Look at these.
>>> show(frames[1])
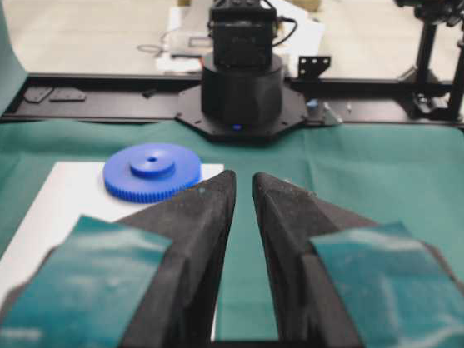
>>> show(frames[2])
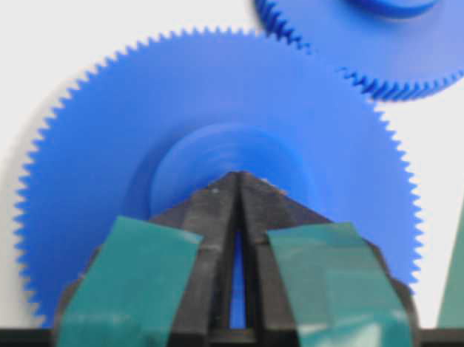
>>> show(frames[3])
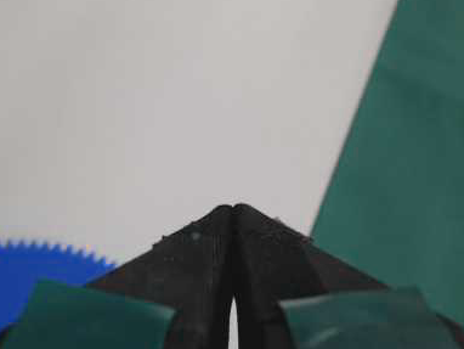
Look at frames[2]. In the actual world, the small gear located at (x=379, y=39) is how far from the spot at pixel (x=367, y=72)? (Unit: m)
0.013 m.
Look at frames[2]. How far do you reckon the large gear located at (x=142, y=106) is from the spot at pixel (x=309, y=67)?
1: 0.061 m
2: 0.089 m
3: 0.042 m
1
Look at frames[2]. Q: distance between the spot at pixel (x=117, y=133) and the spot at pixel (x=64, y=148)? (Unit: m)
0.018 m.
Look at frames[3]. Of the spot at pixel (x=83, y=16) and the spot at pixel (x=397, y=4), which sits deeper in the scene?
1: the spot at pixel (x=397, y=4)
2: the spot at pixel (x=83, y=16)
1
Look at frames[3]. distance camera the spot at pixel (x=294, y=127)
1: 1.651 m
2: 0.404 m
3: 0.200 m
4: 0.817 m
2
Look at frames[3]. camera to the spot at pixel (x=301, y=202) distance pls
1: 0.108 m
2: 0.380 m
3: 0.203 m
2
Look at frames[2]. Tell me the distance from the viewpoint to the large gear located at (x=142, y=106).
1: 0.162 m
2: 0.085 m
1
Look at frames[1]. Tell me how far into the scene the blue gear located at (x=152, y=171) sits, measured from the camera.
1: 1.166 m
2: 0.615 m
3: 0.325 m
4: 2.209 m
2
